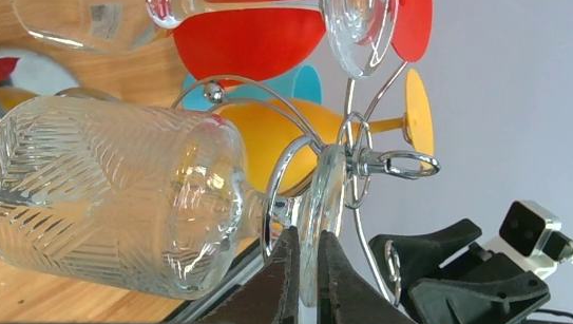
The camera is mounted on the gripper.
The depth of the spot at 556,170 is 26.5 inches.
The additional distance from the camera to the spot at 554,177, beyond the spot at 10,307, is 9.9 inches.
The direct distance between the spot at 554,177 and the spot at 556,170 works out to 0.5 inches.
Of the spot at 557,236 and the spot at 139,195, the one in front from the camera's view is the spot at 139,195.
